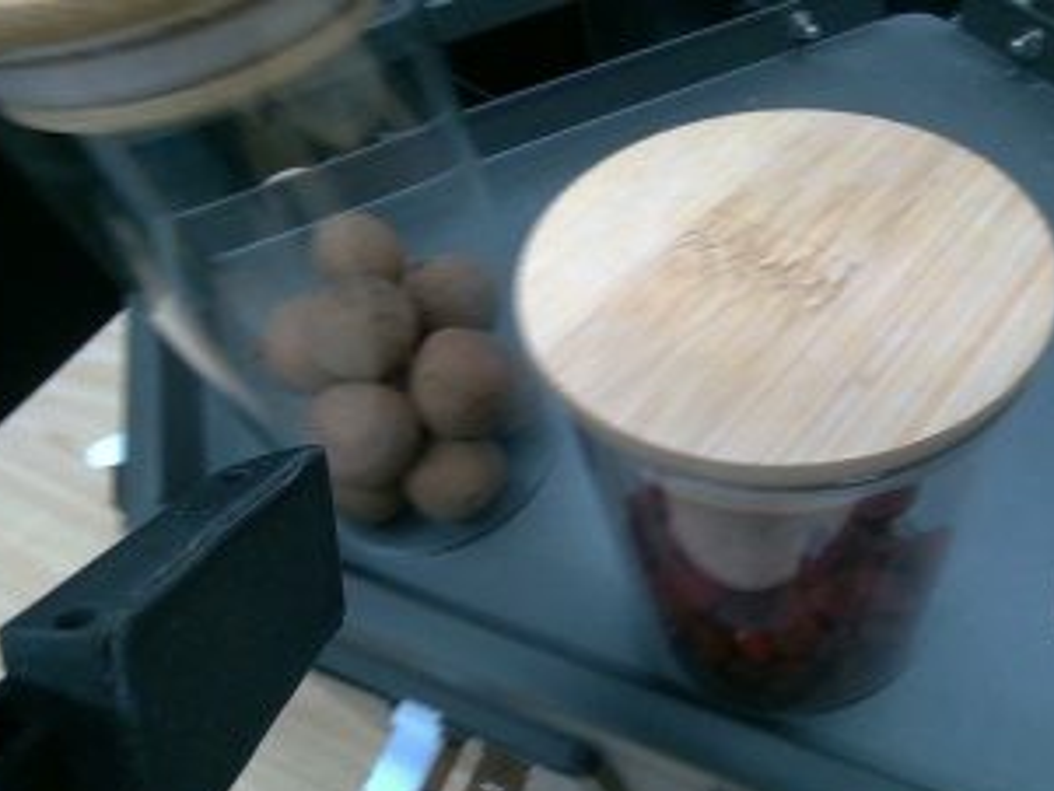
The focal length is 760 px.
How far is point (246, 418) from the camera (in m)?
0.148
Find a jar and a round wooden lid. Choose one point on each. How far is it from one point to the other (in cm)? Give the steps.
Jar: pixel (253, 113), depth ≈ 9.6 cm
Round wooden lid: pixel (789, 271), depth ≈ 9.5 cm
Gap in the image plane ≈ 7.1 cm
Depth gap = 9.6 - 9.5 = 0.1 cm
Straight-line distance = √(gap in the image plane² + depth gap²) = √(7.1² + 0.1²) = 7.1 cm
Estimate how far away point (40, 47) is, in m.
0.082
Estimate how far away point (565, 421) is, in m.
0.193
